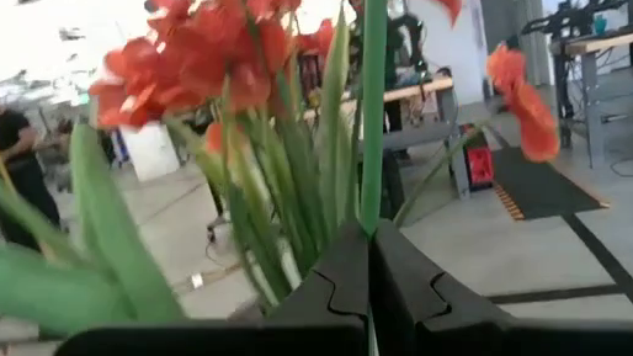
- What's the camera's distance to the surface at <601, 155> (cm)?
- 301.1 cm
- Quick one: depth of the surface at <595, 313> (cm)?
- 159.0 cm
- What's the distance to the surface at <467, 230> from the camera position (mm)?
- 2483 mm
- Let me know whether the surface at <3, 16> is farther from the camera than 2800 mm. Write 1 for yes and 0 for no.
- 1
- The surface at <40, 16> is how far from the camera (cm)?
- 413.4 cm
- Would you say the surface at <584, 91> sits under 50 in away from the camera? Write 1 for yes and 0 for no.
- 0
